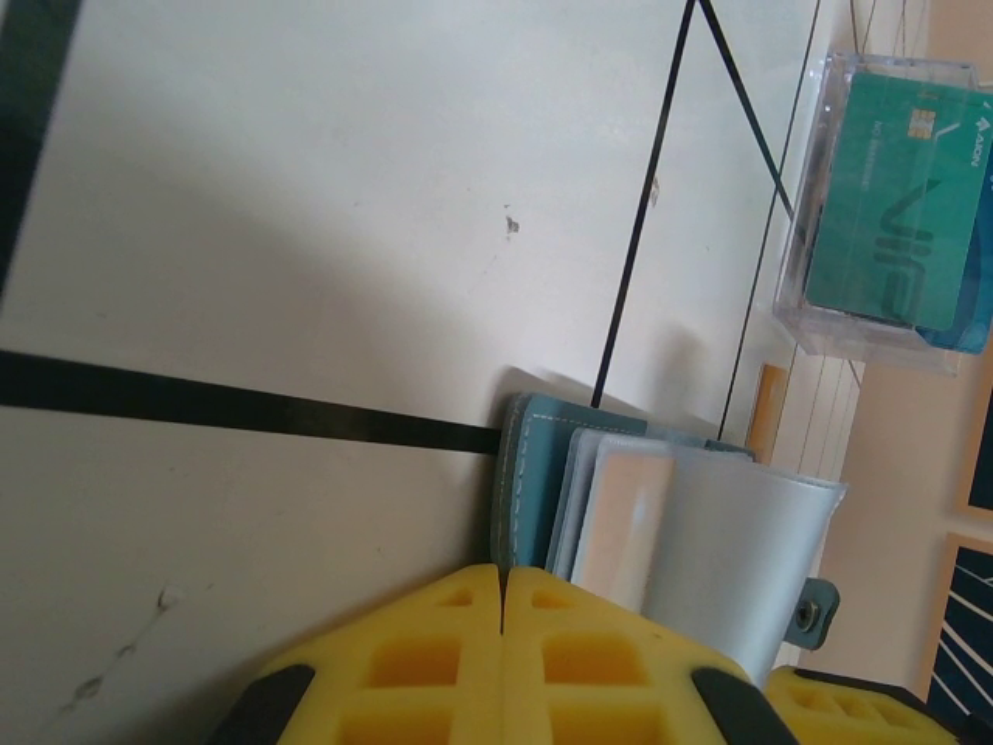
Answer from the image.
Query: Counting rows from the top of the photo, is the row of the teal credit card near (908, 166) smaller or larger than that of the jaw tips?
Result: smaller
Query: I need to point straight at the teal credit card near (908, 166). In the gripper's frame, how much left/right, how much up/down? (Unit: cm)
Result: 14.4 right / 4.3 up
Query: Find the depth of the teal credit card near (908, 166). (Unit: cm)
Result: 21.4
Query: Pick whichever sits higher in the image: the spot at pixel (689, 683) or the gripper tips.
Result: the gripper tips
